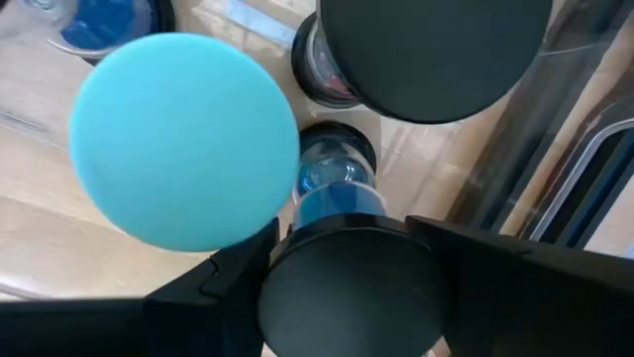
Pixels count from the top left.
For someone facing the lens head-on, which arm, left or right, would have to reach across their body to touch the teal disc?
left
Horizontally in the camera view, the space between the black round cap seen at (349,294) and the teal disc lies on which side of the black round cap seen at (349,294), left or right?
left
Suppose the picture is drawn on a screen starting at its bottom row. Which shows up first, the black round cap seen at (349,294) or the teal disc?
the black round cap
